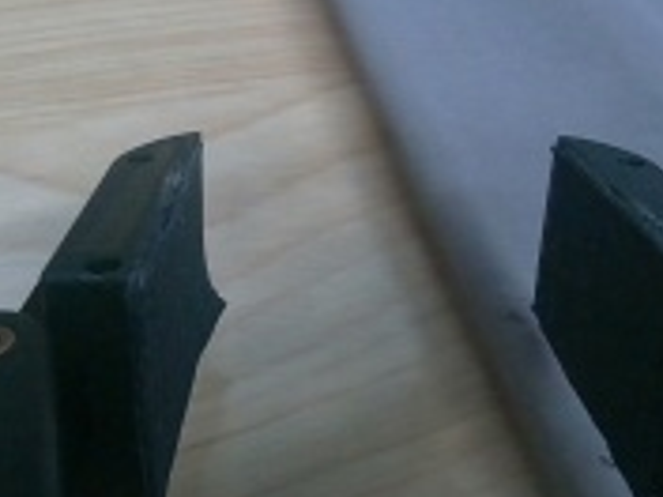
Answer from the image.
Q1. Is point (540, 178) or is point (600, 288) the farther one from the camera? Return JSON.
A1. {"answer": "point (540, 178)"}

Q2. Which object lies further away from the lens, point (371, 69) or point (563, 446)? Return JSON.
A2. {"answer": "point (371, 69)"}

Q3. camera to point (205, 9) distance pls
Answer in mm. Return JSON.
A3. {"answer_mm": 147}

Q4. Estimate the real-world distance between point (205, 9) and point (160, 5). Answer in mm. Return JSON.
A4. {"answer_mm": 8}

